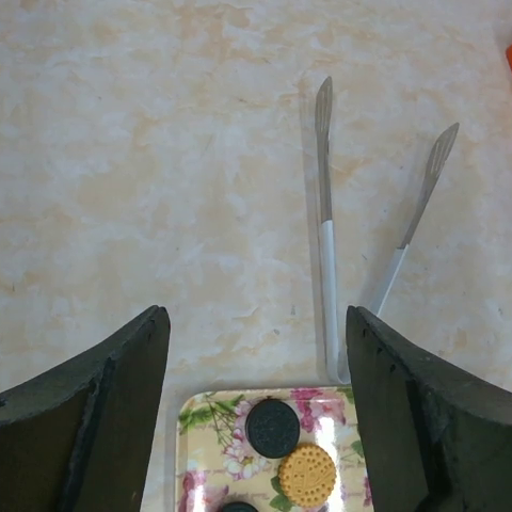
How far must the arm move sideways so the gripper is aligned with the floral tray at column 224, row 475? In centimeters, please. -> left by 2.6 centimetres
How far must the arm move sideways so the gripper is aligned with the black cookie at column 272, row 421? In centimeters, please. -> right by 1.4 centimetres
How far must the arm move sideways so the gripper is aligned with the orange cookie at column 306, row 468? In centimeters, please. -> right by 4.2 centimetres
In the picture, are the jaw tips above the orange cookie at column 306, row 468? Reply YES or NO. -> YES
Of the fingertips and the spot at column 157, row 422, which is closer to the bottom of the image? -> the spot at column 157, row 422
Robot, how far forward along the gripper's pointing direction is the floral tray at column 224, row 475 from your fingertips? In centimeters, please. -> ~2.4 centimetres
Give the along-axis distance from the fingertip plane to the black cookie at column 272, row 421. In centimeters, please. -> ~6.0 centimetres
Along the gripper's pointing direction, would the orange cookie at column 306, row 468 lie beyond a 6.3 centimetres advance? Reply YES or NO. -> NO
